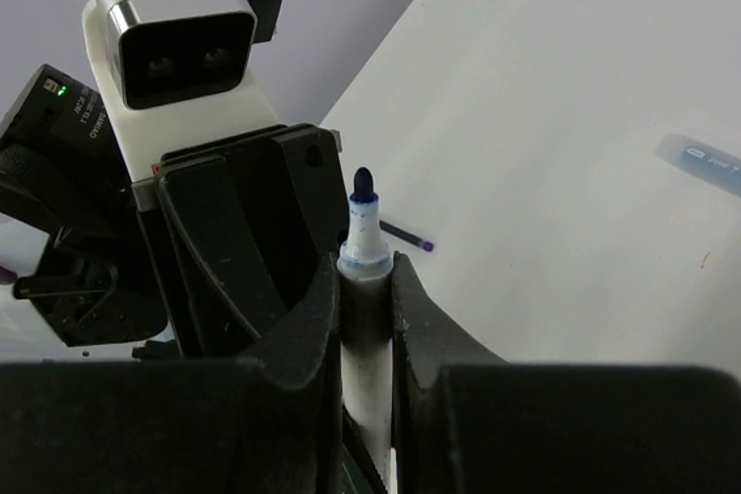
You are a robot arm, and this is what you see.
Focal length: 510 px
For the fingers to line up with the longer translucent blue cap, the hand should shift 255mm right.
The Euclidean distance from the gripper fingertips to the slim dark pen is 381mm.
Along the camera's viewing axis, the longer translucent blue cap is 365mm out.
